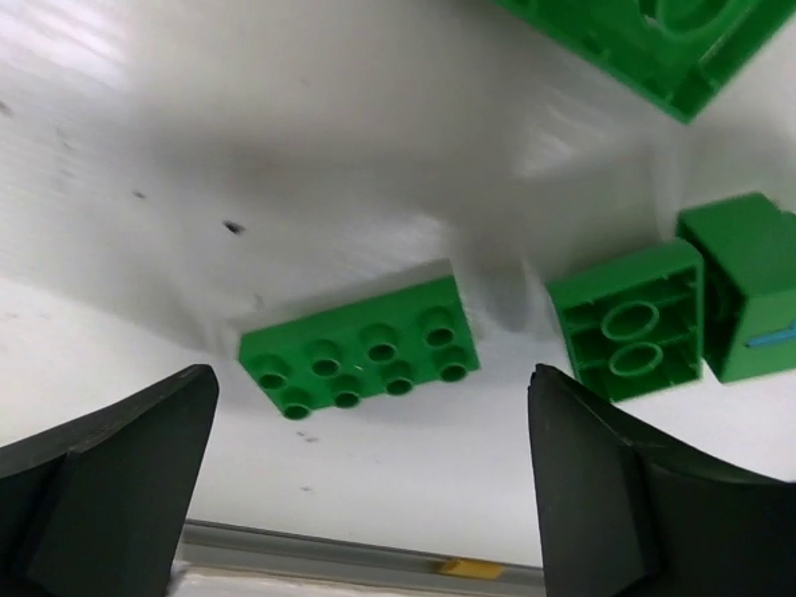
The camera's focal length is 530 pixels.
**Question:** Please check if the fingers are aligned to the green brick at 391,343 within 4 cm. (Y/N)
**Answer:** Y.

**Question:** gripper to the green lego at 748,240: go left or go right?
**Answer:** Right, as far as I can tell.

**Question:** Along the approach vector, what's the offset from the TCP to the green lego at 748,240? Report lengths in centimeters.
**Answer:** About 0.7 cm, forward only.

